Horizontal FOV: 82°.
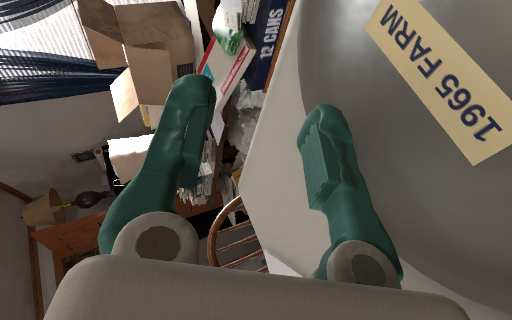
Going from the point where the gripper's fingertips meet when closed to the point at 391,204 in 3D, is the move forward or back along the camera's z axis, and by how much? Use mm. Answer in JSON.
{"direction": "forward", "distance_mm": 21}

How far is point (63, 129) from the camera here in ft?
7.98

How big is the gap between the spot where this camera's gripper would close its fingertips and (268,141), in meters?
0.17

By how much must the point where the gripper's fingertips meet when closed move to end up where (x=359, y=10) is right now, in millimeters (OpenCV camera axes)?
(43, -46, 6)

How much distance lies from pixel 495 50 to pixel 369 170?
2.96 inches

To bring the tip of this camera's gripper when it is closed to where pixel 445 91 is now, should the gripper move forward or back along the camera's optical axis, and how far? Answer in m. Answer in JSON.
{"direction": "back", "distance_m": 0.019}

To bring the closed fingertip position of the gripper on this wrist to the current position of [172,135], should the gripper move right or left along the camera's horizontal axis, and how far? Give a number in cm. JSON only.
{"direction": "left", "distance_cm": 2.7}

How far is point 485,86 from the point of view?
0.09m

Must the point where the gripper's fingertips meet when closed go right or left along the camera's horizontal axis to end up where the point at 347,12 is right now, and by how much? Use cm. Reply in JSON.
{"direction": "right", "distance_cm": 4.1}

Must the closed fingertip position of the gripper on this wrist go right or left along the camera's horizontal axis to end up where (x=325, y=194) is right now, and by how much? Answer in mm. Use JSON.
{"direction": "right", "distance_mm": 22}

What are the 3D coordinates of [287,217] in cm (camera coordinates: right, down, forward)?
(3.2, 5.8, 30.1)

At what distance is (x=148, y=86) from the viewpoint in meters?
1.33

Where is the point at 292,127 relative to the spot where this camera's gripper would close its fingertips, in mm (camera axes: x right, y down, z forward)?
(29, -8, 121)

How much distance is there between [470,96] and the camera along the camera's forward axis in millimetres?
95

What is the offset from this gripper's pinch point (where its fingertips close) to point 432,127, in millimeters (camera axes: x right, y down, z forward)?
(64, 7, -11)

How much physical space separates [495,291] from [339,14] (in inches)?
5.10

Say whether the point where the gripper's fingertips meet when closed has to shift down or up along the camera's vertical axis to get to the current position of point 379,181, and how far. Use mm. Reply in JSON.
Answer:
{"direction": "down", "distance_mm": 29}

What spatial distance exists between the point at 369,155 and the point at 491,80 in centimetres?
6.4

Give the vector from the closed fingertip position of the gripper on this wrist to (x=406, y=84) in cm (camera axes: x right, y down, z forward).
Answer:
(5.7, -1.1, -0.6)

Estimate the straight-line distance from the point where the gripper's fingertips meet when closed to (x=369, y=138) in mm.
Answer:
57
